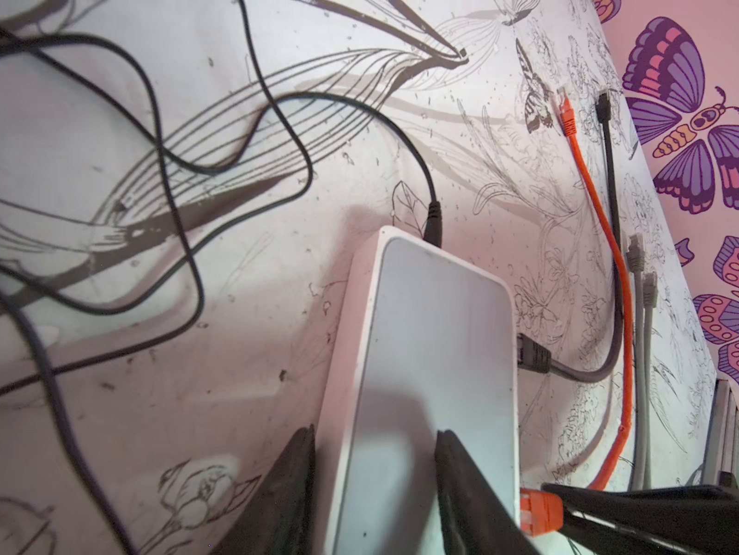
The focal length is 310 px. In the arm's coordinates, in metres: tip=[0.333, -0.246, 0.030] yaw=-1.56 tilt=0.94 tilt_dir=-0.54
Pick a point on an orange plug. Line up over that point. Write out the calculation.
Orange plug: at (539, 511)
Where the gripper would land: (371, 451)
Error right in the image ≈ 0.071 m
Error up in the image ≈ -0.026 m
Image right, in the arm's axes = (cos(yaw), sin(yaw)) = (cos(-1.56), sin(-1.56)) = (0.011, -1.000)
Image up, in the arm's axes = (-sin(yaw), cos(yaw)) = (1.000, 0.011)
Move = error right · image right + error up · image up = 0.071 · (0.011, -1.000) + (-0.026) · (1.000, 0.011) = (-0.025, -0.071) m
Goal = tip + move = (0.333, -0.246) + (-0.025, -0.071) = (0.308, -0.317) m
Distance to move = √((-0.025)² + (-0.071)²) = 0.075 m
Lined up before moving (within 0.02 m)? 0.075 ≥ 0.02, so no
